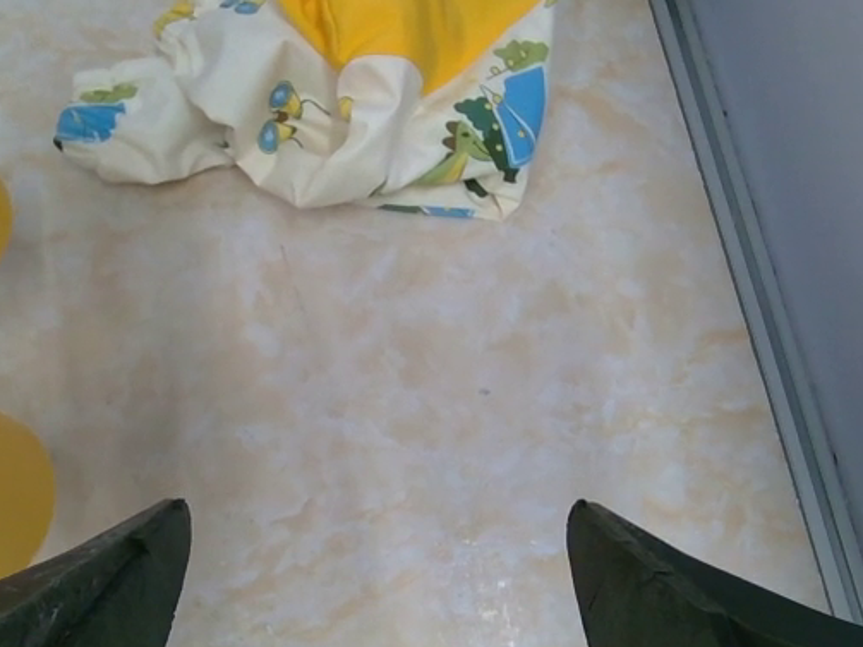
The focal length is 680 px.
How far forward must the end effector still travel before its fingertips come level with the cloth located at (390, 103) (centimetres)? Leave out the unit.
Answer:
26.8
